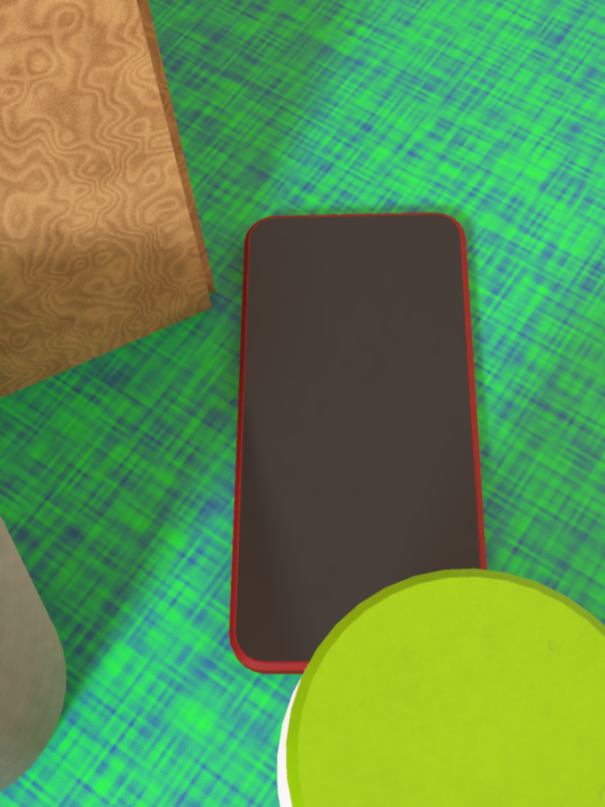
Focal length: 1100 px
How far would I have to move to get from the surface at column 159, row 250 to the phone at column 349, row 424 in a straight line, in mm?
Approx. 75 millimetres
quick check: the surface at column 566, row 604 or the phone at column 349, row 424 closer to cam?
The surface at column 566, row 604
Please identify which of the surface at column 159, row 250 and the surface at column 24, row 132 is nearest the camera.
The surface at column 24, row 132
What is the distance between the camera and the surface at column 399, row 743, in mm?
Approx. 172 millimetres
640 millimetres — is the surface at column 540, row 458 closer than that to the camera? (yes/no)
Yes
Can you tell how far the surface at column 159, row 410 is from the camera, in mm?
Approx. 338 millimetres
